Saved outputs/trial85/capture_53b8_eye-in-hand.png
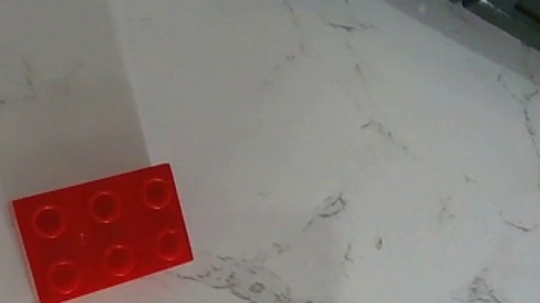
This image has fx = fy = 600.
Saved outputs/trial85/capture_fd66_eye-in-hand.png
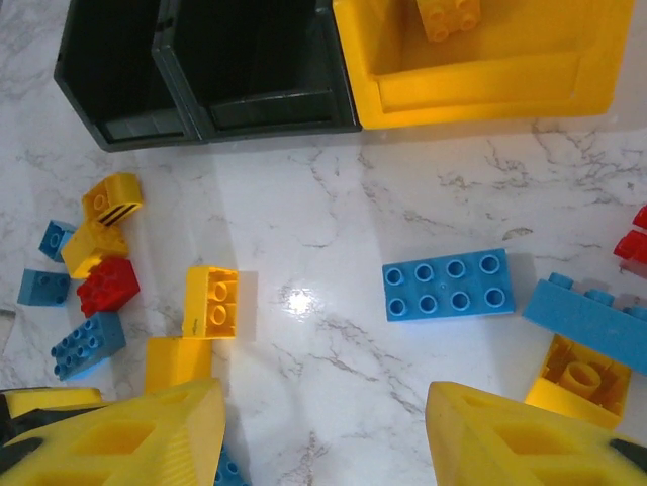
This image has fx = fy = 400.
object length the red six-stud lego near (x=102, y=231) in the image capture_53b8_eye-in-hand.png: 0.047 m.
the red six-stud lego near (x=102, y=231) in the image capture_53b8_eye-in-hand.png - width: 0.031 m.
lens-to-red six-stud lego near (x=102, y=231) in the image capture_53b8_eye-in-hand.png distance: 0.172 m.
